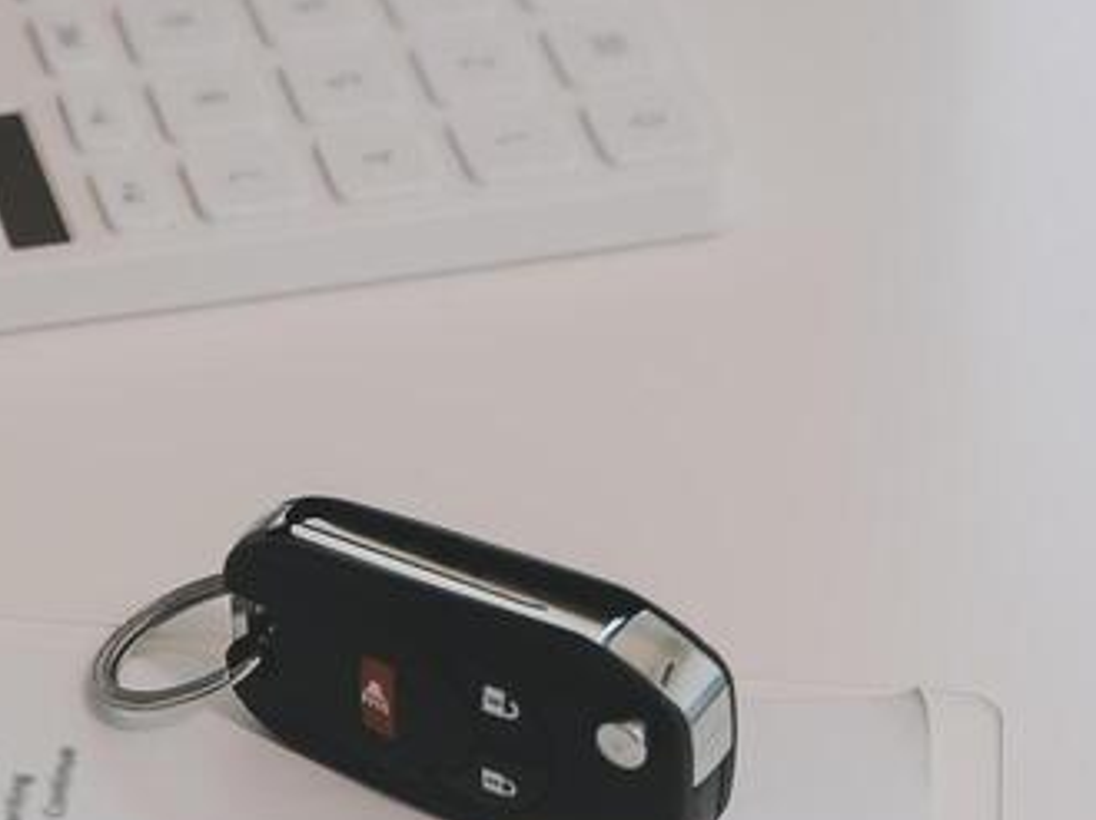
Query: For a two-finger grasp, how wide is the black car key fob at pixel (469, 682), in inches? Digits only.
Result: 1.2
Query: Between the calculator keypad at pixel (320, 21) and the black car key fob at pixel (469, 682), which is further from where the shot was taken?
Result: calculator keypad
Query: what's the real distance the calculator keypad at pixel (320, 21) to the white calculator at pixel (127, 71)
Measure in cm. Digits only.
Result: 2.7
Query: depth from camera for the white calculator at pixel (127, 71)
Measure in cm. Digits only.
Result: 63.1
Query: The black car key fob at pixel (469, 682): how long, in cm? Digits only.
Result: 6.6
